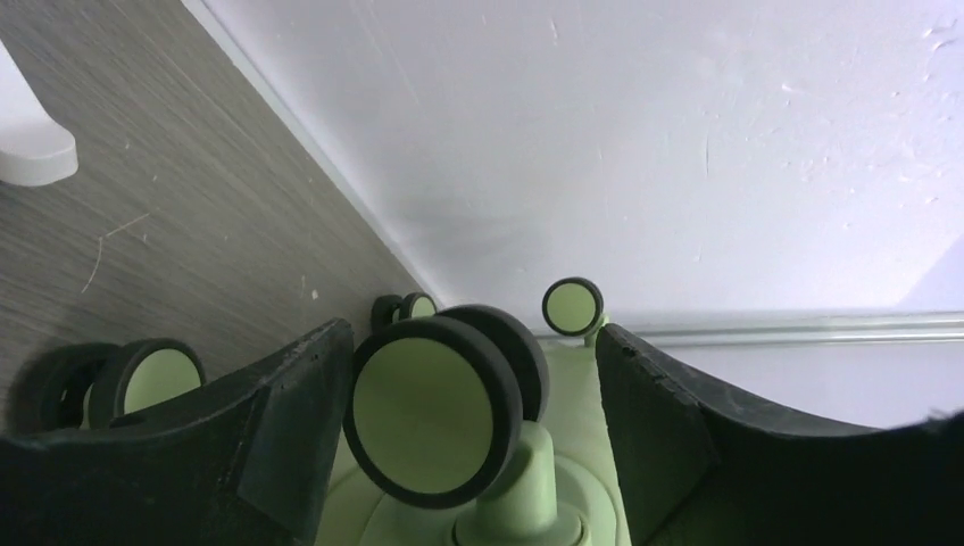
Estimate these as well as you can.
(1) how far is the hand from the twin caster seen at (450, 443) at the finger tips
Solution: 33mm
